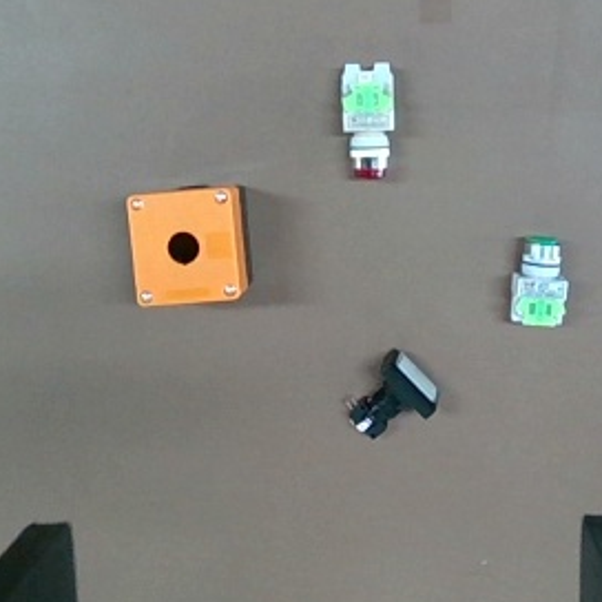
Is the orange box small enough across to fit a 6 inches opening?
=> yes
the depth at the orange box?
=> The depth is 23.2 inches.
